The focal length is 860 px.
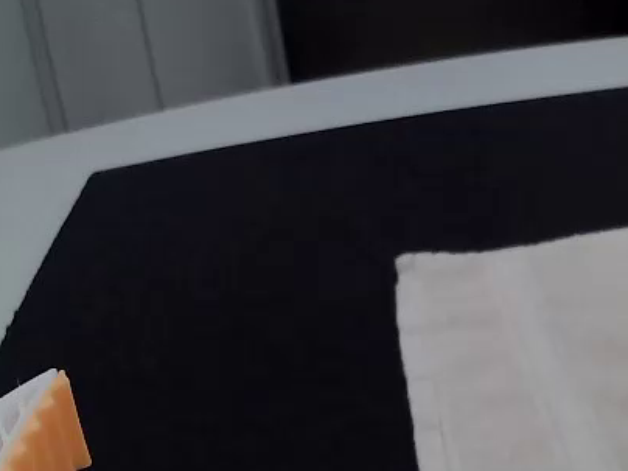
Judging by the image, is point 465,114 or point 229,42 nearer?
point 465,114

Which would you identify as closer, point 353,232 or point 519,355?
point 519,355

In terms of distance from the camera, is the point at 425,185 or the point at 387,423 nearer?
the point at 387,423

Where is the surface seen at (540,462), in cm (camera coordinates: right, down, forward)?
(10.4, 10.6, 37.9)

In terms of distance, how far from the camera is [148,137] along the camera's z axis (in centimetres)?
100.0

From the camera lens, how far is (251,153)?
2.766ft

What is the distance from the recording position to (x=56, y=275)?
2.196 ft

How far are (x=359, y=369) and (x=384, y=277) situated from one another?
0.348 ft

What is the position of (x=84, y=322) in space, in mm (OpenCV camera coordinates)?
(-166, 61, 588)

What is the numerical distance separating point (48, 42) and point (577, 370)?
339.4 centimetres

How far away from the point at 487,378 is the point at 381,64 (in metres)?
1.27

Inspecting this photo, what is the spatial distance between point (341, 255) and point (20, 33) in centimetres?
316.9

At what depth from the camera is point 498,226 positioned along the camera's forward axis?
609mm

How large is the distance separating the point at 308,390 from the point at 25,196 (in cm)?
54.6

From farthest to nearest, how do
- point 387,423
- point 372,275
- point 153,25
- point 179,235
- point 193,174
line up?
point 153,25
point 193,174
point 179,235
point 372,275
point 387,423

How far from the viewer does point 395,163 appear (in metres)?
0.75

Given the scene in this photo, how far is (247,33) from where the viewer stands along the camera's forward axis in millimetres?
3422

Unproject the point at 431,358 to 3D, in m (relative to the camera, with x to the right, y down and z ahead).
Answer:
(0.065, 0.069, 0.475)

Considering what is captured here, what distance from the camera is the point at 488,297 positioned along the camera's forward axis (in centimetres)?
52.1

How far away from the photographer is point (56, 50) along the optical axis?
3.46 m

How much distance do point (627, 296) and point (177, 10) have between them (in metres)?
3.14

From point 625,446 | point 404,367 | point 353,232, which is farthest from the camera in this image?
point 353,232

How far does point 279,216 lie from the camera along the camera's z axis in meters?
0.69
